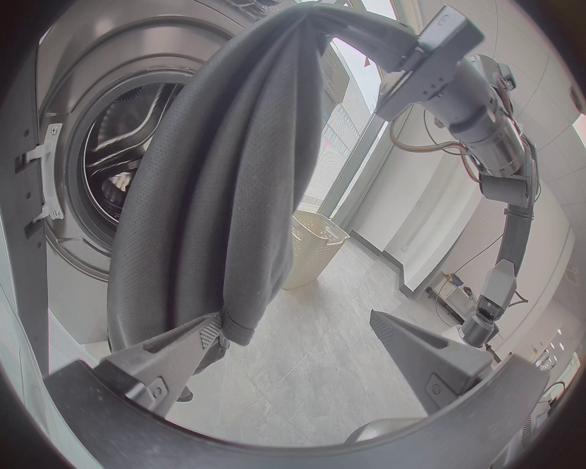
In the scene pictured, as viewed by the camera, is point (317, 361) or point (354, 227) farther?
point (354, 227)

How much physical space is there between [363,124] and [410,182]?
0.943 metres

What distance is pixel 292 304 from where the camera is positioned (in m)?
0.769

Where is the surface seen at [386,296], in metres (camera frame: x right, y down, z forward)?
(0.850, 0.569, 1.261)

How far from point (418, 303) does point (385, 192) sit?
144.1 centimetres

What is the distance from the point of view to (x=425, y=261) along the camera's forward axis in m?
1.380

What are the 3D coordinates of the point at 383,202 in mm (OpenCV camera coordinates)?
(1218, -406, 1928)

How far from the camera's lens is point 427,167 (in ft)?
5.151

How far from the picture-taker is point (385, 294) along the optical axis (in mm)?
1289

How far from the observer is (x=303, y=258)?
0.695 m

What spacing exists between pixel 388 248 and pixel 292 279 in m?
2.100

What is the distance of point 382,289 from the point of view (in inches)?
53.05

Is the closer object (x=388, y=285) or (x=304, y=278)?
(x=304, y=278)

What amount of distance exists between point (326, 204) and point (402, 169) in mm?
1118

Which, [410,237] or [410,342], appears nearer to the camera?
[410,342]

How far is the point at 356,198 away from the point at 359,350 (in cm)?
170.8

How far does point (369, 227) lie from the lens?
2088 millimetres

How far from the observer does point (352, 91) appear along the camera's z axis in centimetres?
107.5

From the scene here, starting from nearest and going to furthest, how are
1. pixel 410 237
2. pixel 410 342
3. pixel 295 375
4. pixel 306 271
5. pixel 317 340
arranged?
pixel 410 342
pixel 295 375
pixel 317 340
pixel 306 271
pixel 410 237

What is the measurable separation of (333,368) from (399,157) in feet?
7.508

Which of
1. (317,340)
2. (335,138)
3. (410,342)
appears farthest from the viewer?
(335,138)

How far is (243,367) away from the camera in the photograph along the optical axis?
0.409 m

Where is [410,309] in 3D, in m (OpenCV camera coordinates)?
(1.150, 0.745, 1.246)
